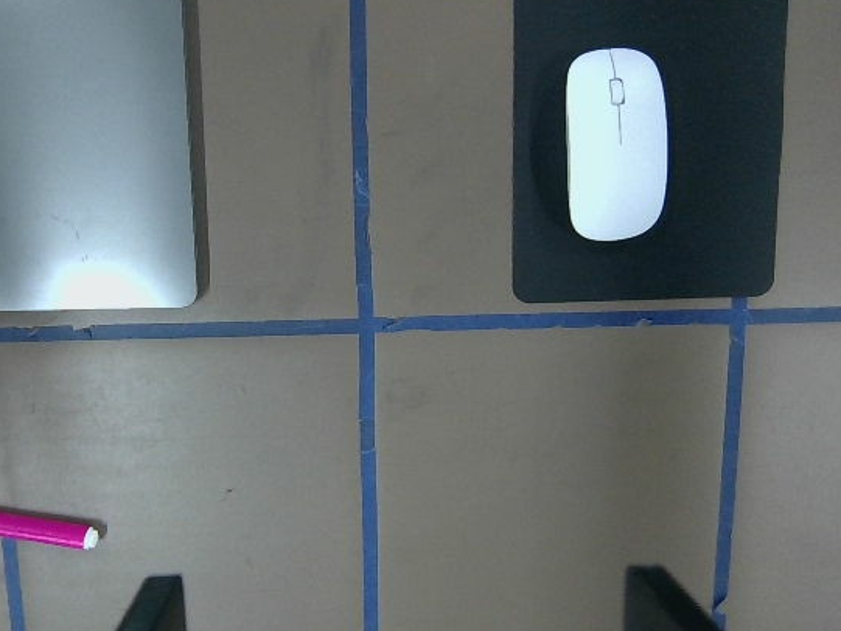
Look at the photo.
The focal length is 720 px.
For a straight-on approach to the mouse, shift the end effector 143 millimeters right and 164 millimeters up.
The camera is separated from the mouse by 420 millimeters.
